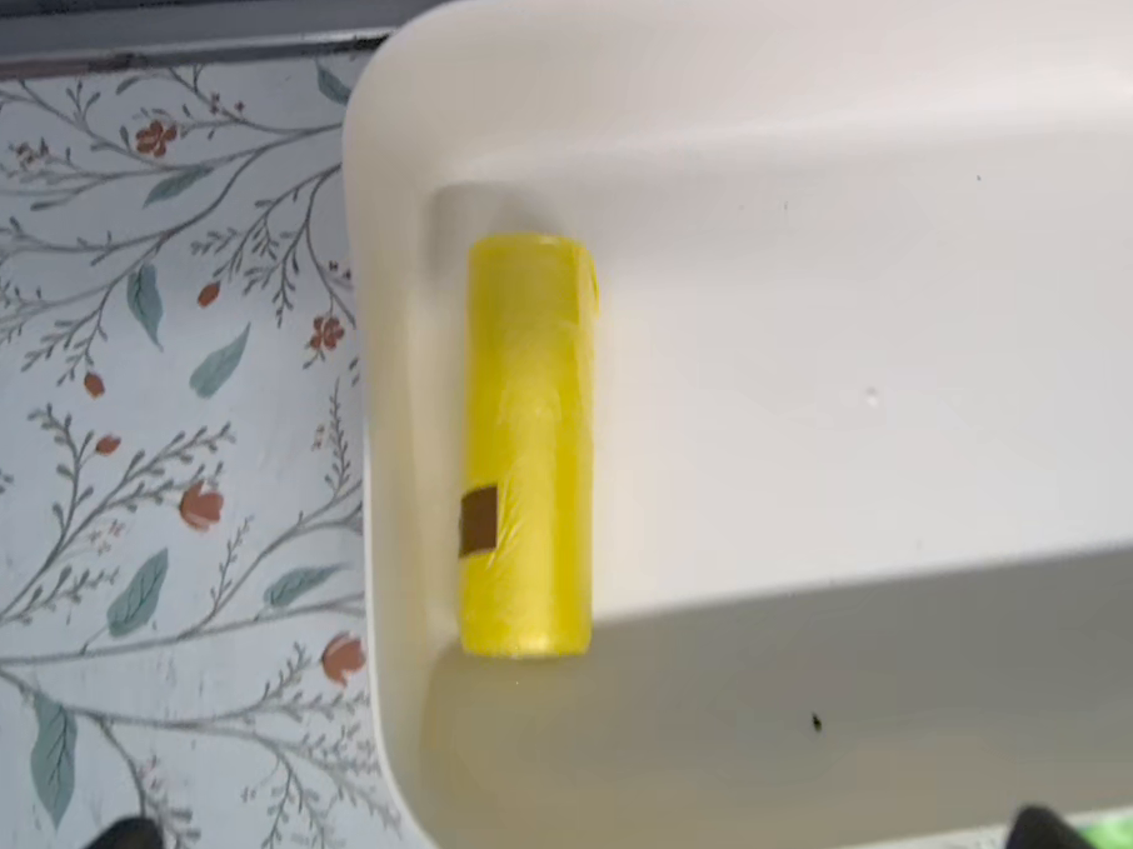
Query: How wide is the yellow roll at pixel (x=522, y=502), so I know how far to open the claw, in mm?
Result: roughly 40 mm
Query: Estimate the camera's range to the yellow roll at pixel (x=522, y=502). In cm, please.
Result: roughly 26.3 cm
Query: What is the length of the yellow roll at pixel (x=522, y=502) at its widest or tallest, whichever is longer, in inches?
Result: roughly 5.1 in
